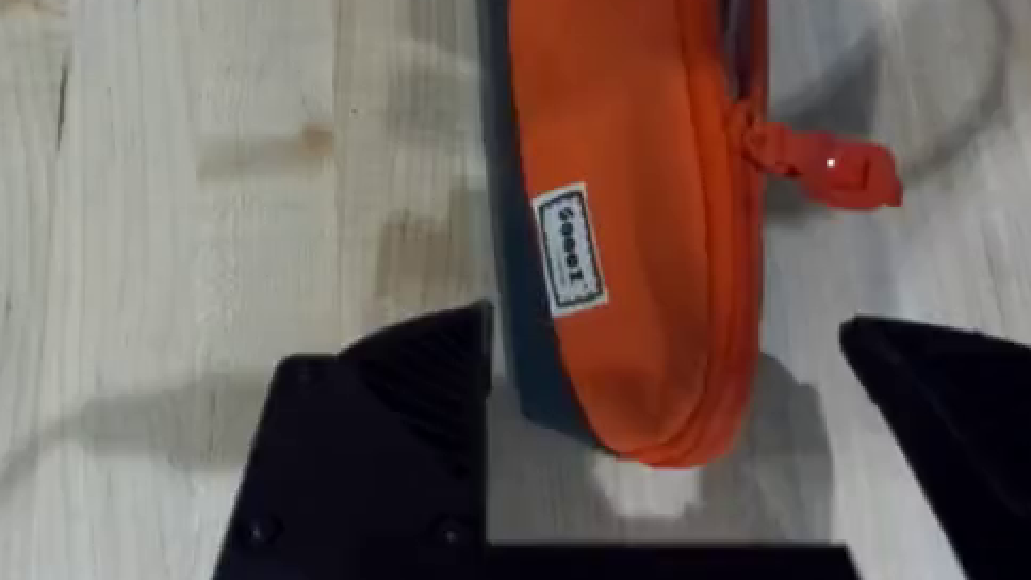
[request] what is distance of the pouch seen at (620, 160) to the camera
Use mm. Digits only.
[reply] 208
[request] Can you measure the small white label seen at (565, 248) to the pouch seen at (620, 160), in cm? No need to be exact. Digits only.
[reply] 3
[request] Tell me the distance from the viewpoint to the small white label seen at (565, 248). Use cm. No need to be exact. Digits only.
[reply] 23
